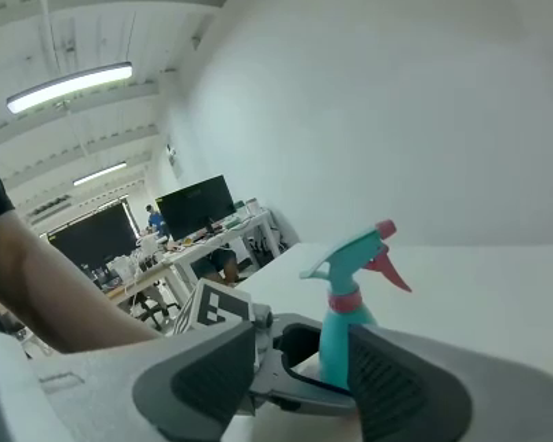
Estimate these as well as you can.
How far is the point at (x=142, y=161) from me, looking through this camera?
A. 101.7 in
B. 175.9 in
B.
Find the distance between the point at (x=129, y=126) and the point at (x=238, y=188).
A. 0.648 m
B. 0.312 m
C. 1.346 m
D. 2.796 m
D.
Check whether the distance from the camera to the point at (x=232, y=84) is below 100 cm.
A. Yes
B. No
B.
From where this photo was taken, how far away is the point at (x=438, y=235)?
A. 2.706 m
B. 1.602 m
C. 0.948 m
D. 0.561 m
C.
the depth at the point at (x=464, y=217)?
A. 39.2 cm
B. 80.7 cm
B.
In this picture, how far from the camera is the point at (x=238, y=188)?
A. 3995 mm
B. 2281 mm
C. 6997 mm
B.
